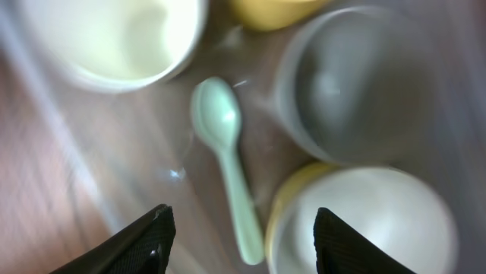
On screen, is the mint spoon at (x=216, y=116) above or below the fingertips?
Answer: above
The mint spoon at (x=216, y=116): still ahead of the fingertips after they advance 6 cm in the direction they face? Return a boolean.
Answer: true
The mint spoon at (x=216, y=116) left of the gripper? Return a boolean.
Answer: true
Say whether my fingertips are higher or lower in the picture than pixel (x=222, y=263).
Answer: higher
